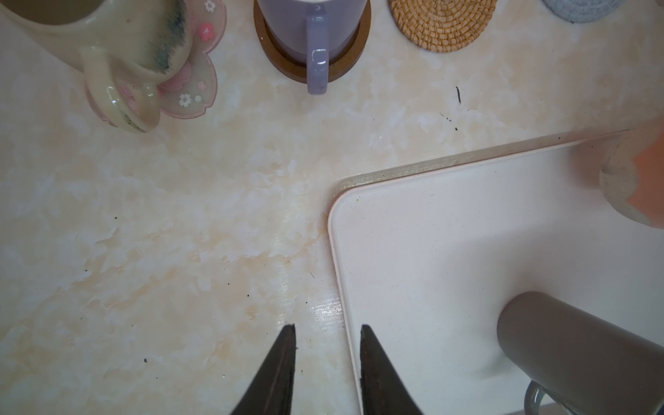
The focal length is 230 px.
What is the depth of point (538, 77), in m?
0.24
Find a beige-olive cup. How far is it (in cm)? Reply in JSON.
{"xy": [125, 40], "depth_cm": 15.0}
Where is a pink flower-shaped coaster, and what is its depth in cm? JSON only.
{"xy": [187, 92], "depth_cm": 22.5}
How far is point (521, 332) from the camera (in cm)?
22.7
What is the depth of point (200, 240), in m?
0.23
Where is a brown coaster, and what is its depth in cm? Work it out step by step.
Pixel: (441, 25)
Edge pixels: (398, 26), (485, 26)
Span in the image = 485 - 398 = 87 px
True span ≈ 8.7 cm
Depth = focal length * true span / span in the image = 230 * 8.7 / 87 = 23.0 cm
